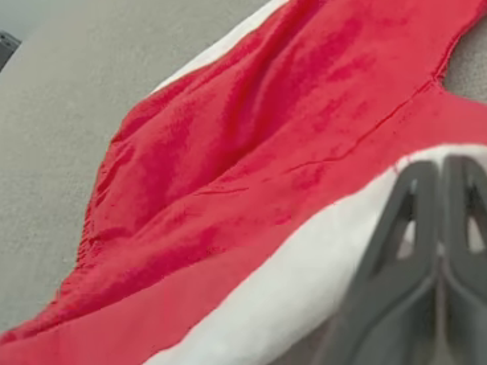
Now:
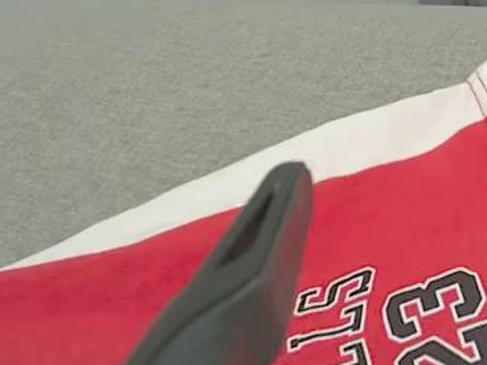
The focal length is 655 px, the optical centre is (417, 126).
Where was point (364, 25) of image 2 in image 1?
out of view
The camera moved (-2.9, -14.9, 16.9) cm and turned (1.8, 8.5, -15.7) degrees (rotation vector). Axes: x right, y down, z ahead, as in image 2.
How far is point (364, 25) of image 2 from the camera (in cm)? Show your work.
Match in image 1: out of view, so can't triangulate
Depth ≈ 35.4 cm
